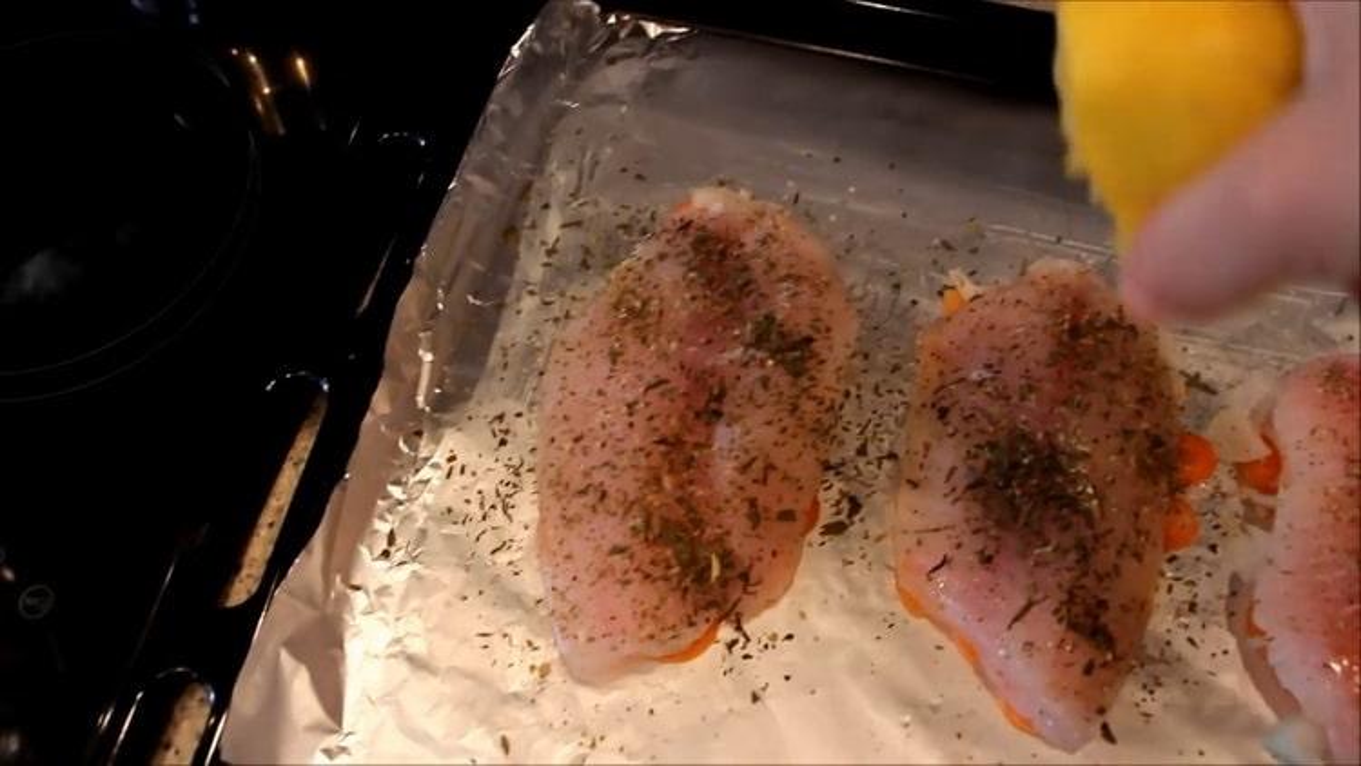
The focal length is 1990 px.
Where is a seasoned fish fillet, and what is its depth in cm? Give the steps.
Pixel: (686, 432)
Edges: (607, 679), (763, 204)
Size in pixels = sqrt((763 - 607)^2 + (679 - 204)^2) = 500 px
Real size ≈ 16.5 cm
Depth = focal length * real size / size in pixels = 1990 * 16.5 / 500 = 65.7 cm
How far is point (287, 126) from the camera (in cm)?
69.3
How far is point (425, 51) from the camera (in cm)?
72.4
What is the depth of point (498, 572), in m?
0.638
